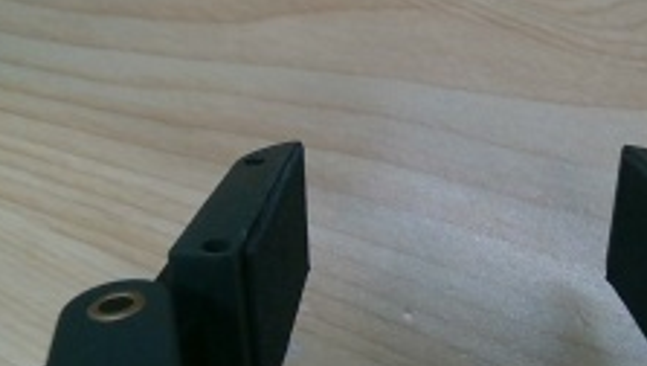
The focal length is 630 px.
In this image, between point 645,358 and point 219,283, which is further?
point 645,358

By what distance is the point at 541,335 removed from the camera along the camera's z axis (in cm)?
11.3

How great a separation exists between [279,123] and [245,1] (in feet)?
0.130

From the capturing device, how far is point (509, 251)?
12.2cm

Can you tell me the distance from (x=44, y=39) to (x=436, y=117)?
103 millimetres

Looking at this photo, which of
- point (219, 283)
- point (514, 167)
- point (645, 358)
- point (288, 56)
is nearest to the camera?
point (219, 283)

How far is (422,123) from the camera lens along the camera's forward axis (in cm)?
13.9

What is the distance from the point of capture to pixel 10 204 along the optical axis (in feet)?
0.487

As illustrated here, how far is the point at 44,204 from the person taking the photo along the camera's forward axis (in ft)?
0.482

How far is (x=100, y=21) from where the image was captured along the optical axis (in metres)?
0.171

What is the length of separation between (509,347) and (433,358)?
1.4cm

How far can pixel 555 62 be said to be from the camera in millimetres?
140

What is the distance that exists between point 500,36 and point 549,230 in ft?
0.167

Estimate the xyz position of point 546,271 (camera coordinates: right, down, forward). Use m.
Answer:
(0.044, 0.017, 0.119)

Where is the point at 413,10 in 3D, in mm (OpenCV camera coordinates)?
(23, -43, 155)

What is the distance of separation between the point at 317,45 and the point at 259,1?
0.022 metres

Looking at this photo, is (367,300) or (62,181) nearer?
(367,300)

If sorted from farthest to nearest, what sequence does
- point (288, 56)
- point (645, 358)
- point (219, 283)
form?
point (288, 56) → point (645, 358) → point (219, 283)

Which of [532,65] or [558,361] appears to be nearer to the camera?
[558,361]

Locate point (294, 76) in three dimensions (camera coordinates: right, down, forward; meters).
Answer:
(-0.006, -0.025, 0.152)

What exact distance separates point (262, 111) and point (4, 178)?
0.196 feet

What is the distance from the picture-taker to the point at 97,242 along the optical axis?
5.52 inches

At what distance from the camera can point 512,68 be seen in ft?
0.465
